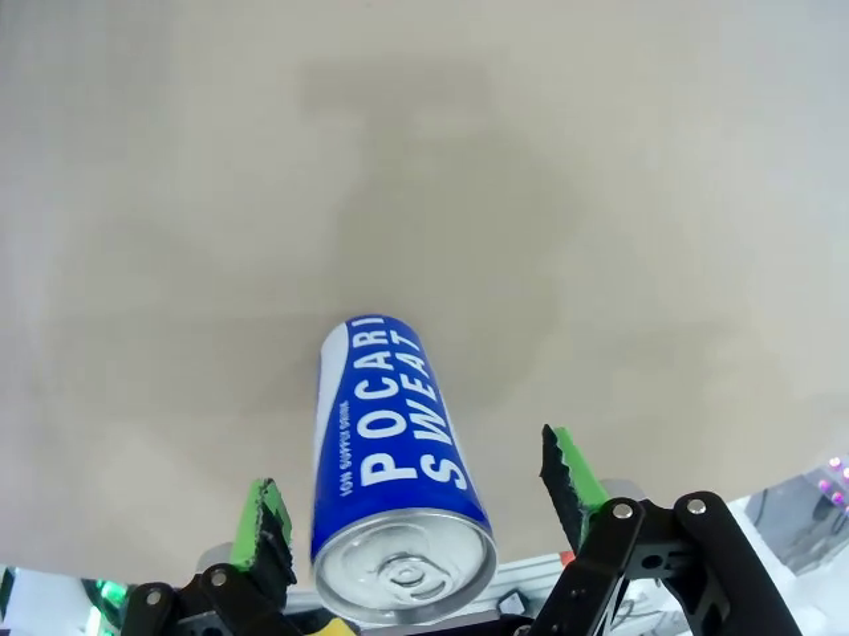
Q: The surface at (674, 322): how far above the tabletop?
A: around 0.0cm
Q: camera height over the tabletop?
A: around 21.3cm
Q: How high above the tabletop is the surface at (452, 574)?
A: around 13.4cm
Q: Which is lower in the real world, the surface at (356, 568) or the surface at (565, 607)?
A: the surface at (356, 568)
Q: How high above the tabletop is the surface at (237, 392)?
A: around 0.0cm
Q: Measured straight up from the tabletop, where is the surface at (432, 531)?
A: around 13.3cm
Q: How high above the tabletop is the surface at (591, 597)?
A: around 17.0cm
